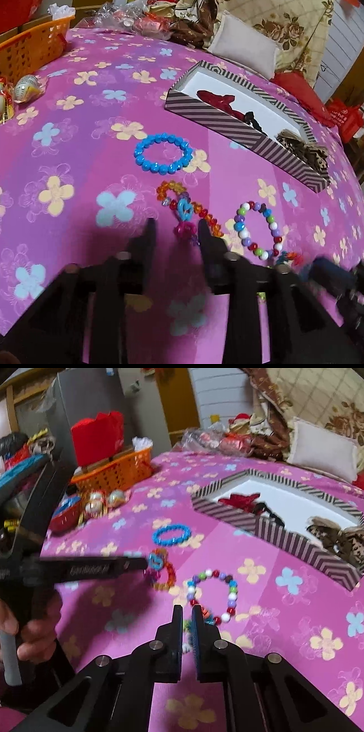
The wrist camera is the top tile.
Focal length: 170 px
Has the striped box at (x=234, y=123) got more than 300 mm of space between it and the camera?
no
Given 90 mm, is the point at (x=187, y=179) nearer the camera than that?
no
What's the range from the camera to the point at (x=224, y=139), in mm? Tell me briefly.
From where the picture was taken, the point at (x=224, y=139) is about 246 mm away.
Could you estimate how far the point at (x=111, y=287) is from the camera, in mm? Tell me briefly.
Relative to the camera, the point at (x=111, y=287) sits at a depth of 59 mm.
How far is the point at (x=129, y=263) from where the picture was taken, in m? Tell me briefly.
From where the picture was taken, the point at (x=129, y=263) is about 0.077 m away.
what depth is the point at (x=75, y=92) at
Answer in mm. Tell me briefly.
The point at (x=75, y=92) has a depth from the camera of 212 mm.
